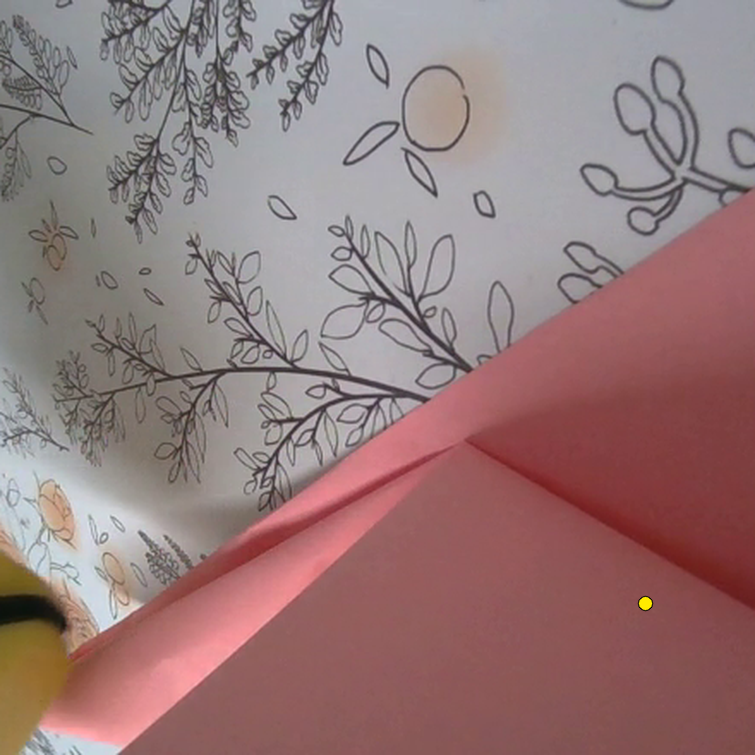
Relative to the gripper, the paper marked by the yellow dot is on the right.
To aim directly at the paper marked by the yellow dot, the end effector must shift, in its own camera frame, up.
